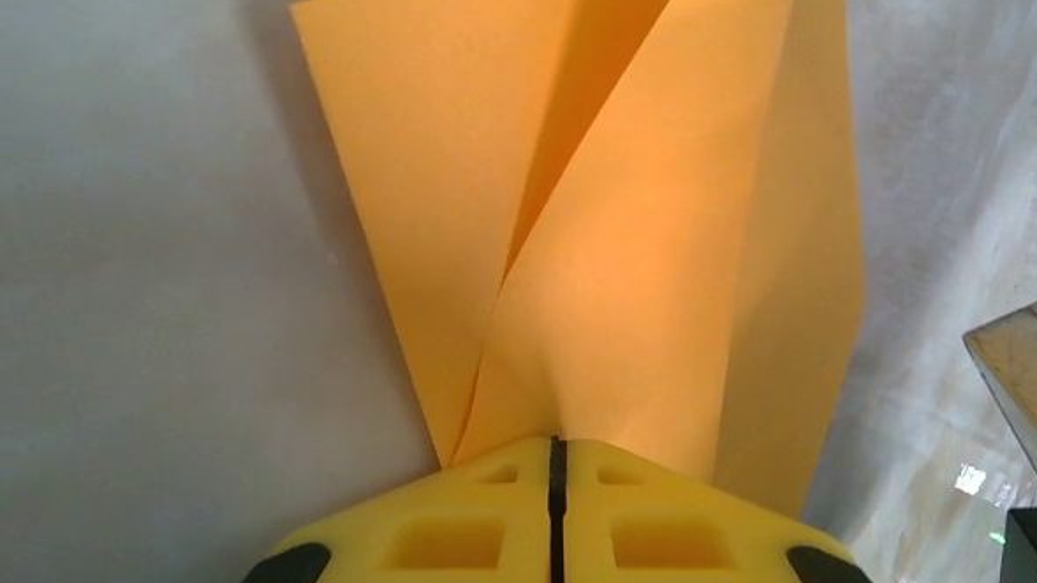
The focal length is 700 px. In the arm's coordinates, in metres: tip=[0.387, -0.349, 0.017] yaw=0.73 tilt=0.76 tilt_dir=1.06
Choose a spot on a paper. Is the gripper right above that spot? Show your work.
Paper: at (705, 233)
Spot straight below the gripper: (547, 466)
Gap right in the picture ≈ 0.029 m
Gap up in the picture ≈ 0.029 m
Picture right, in the arm's axes = (cos(yaw), sin(yaw)) = (cos(0.73), sin(0.73)) = (0.745, 0.667)
Picture up, in the arm's axes = (-sin(yaw), cos(yaw)) = (-0.667, 0.745)
Move = gap right × picture right + gap up × picture up = 0.029 × (0.745, 0.667) + 0.029 × (-0.667, 0.745) = (0.002, 0.041) m
Goal = tip + move = (0.387, -0.349) + (0.002, 0.041) = (0.389, -0.308) m
Distance to move = √(0.002² + 0.041²) = 0.041 m
Lined up (within 0.02 m)? 0.041 ≥ 0.02, so no
